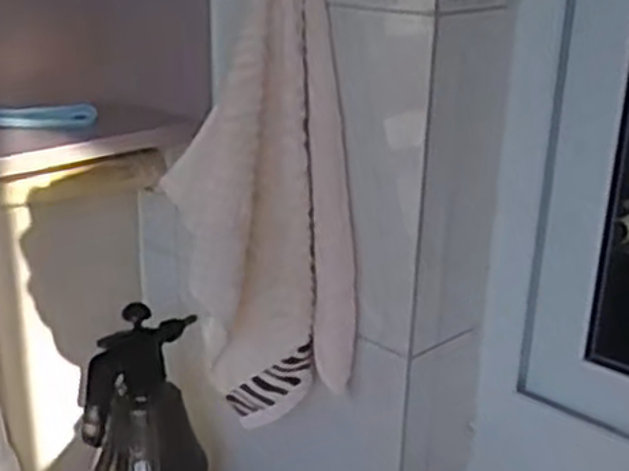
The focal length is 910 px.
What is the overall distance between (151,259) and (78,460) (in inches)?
10.19

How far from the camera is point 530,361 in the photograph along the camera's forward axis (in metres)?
0.911

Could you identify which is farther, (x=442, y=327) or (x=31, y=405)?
(x=31, y=405)

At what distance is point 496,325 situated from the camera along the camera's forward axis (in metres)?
0.919

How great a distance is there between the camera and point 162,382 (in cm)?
98.8

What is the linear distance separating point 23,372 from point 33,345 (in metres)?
0.037

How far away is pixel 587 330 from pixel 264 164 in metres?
0.343

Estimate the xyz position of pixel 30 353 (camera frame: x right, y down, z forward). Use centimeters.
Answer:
(-33.7, 14.0, 105.6)

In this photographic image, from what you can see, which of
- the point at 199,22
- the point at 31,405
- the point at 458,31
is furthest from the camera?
the point at 31,405

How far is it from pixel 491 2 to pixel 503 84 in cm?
8.3

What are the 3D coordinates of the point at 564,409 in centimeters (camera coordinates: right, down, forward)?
(24.1, 16.9, 89.7)

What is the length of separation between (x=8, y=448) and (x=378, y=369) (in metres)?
0.456

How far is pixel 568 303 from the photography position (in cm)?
87.8

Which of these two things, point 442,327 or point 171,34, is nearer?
point 442,327

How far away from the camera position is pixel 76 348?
1.096m

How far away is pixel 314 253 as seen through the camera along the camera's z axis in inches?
33.71

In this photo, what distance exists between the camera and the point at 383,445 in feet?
2.960

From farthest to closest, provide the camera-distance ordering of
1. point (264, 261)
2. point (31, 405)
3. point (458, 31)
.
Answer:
point (31, 405) > point (264, 261) > point (458, 31)

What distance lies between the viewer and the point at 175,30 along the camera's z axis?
0.976 meters

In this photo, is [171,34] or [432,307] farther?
[171,34]

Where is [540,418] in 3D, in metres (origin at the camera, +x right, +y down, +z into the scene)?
(0.222, 0.183, 0.917)

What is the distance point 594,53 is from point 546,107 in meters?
0.060

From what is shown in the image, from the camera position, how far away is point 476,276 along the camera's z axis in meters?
0.894
